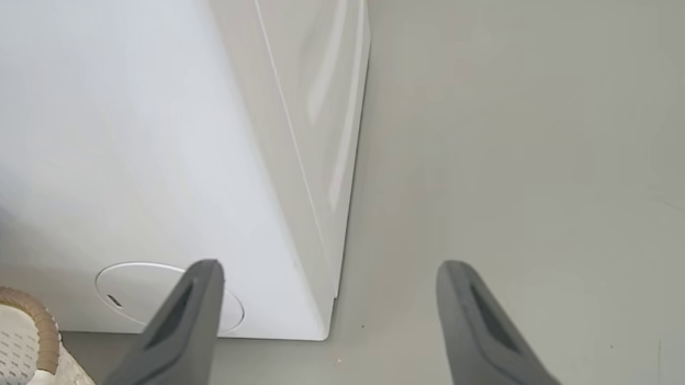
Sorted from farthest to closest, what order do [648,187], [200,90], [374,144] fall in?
[374,144] → [648,187] → [200,90]

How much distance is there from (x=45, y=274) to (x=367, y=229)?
0.26 metres

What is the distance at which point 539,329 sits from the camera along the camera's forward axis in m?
0.40

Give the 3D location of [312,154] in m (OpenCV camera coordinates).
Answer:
(-0.020, -0.025, 0.351)

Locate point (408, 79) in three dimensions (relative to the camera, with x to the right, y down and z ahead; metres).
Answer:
(0.072, -0.125, 0.604)

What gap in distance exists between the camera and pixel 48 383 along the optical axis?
0.936 ft

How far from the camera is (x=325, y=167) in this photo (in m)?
0.39

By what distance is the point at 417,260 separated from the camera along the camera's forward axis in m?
0.45

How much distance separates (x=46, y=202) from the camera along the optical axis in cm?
29.6

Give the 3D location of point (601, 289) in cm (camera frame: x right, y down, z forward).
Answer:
(19.2, 7.2, 41.4)

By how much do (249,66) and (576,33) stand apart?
49.7 cm

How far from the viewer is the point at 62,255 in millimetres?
341

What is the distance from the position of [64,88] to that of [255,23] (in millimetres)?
88

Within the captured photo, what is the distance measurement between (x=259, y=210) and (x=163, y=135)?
63 mm

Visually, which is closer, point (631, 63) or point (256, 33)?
point (256, 33)

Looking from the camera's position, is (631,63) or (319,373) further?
(631,63)

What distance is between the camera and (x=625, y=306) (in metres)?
0.40

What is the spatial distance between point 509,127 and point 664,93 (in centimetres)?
15.0

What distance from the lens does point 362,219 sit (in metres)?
0.49

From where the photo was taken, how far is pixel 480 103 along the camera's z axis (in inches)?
22.20

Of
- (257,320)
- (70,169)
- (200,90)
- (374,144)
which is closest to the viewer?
(200,90)

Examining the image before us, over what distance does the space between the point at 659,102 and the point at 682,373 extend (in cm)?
27.1
